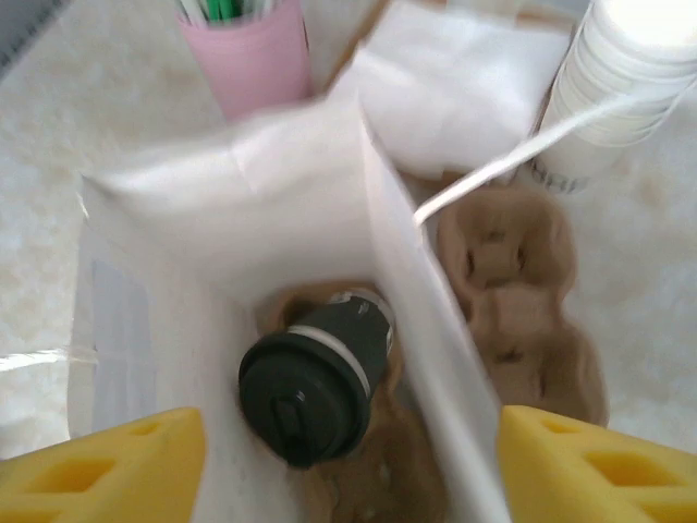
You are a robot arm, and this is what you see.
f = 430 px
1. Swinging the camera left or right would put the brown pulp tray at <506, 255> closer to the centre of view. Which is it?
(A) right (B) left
A
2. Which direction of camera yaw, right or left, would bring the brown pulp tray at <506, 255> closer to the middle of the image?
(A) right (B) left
A
